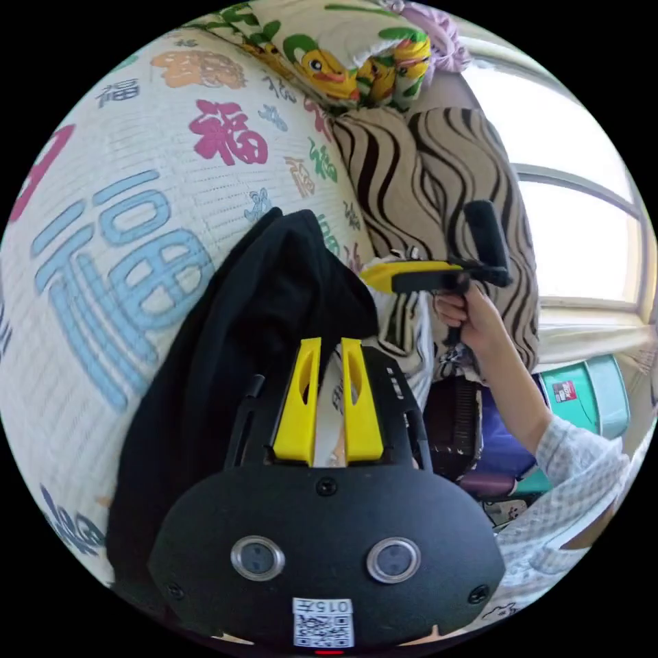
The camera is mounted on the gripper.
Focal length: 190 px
Question: What's the depth of point x=187, y=281 in this frame, in meters? Reply in plain English.
Answer: Roughly 0.148 metres.

Question: Depth estimate for point x=421, y=219, please. I need it in meters. Reply in plain English.
Answer: 0.477 metres from the camera.

Question: What is the direct line distance between point x=187, y=281 and point x=462, y=395, in meters? Reply in plain English.
Answer: About 0.970 metres apart.

Question: How far is point x=449, y=409 to point x=308, y=184, in meters? Reply in plain English.
Answer: Best guess: 0.920 metres.

Question: What is the distance between the camera and point x=308, y=184, in meters? Reply in plain English.
Answer: I'd say 0.302 metres.

